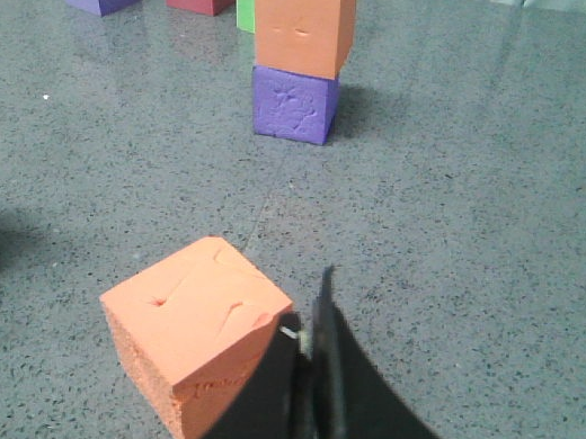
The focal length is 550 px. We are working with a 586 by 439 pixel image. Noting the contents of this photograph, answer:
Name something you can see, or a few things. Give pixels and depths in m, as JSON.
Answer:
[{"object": "orange cube", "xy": [197, 333], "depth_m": 0.235}]

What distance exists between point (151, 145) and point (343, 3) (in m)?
0.179

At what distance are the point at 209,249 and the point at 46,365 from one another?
0.348 feet

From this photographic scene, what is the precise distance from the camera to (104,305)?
248mm

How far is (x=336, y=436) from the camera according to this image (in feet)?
0.240

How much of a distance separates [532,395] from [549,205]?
0.159m

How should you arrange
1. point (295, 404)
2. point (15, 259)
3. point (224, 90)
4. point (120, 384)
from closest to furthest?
point (295, 404) < point (120, 384) < point (15, 259) < point (224, 90)

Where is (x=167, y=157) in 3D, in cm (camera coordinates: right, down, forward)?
(-9.5, -4.7, 42.1)

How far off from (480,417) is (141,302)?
0.172m

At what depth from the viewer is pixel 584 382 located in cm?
29.1

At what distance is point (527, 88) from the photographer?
0.514m

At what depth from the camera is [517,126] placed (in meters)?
0.466

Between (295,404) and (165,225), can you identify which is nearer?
(295,404)

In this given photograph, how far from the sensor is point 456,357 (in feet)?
0.982

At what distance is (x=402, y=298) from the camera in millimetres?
327

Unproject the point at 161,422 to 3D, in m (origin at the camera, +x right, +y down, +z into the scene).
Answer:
(-0.062, 0.096, 0.269)

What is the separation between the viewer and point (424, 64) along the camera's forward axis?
21.39 inches

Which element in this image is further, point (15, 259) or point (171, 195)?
point (171, 195)
